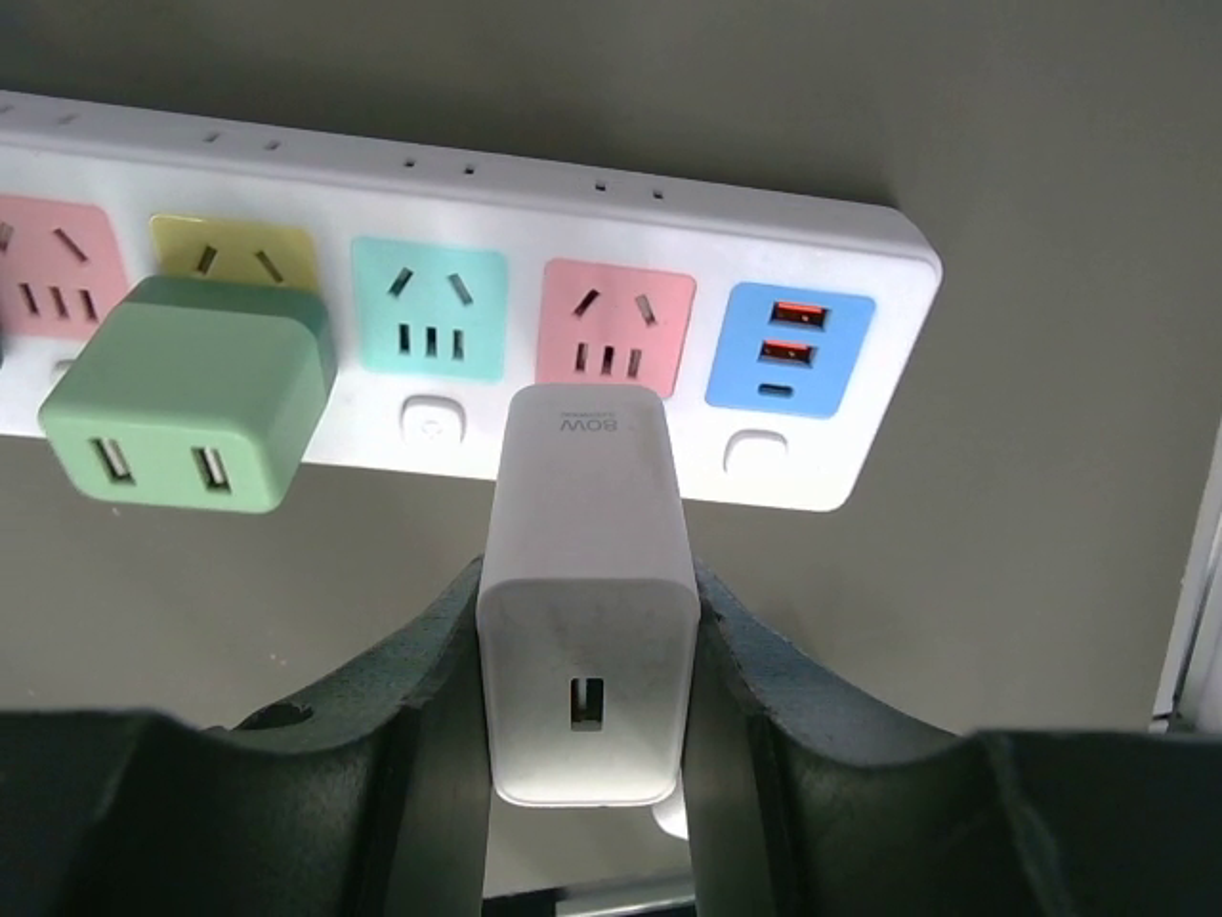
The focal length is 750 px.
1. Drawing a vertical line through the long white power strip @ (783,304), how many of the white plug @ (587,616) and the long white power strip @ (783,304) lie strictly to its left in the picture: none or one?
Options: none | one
one
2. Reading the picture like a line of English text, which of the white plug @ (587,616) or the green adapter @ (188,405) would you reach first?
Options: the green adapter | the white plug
the green adapter
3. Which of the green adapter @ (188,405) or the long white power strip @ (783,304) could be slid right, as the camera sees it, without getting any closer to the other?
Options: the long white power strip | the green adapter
the long white power strip
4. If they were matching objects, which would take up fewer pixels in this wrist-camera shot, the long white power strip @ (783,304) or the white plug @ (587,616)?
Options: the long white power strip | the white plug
the long white power strip
